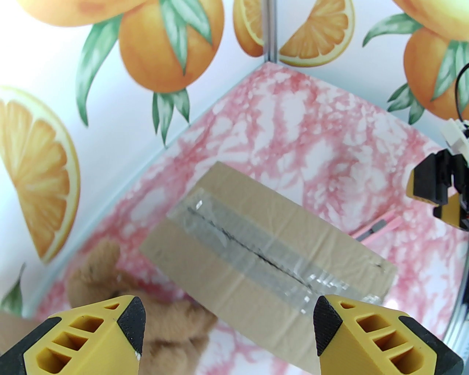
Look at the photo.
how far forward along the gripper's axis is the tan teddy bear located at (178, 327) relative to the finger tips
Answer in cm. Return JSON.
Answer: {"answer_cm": 7.8}
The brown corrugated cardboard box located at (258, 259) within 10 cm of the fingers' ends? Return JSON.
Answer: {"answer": false}
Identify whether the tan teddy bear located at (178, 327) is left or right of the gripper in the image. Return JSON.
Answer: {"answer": "left"}
